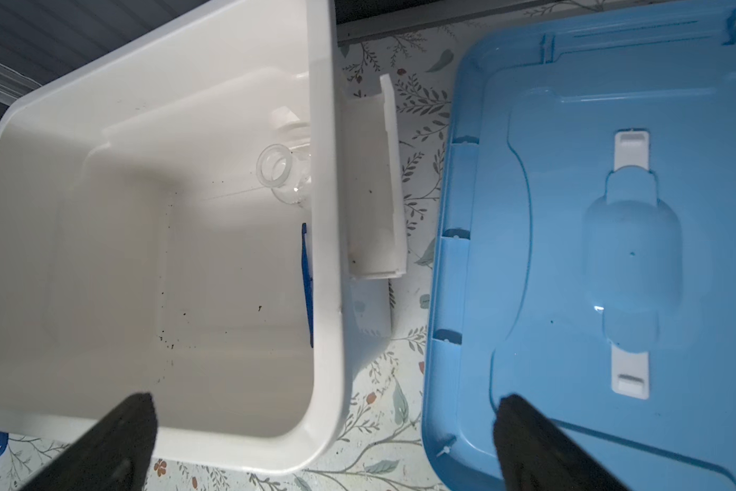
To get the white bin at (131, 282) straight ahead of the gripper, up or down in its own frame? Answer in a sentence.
The gripper should go down.
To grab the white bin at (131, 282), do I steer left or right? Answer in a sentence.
The answer is left.
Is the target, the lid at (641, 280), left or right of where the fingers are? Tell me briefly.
Looks like right.
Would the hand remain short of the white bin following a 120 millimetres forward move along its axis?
Yes.
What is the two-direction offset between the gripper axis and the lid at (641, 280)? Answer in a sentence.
It's 208 millimetres right and 54 millimetres down.
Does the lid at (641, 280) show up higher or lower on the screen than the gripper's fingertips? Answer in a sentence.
In the picture, the lid at (641, 280) appears higher than the gripper's fingertips.
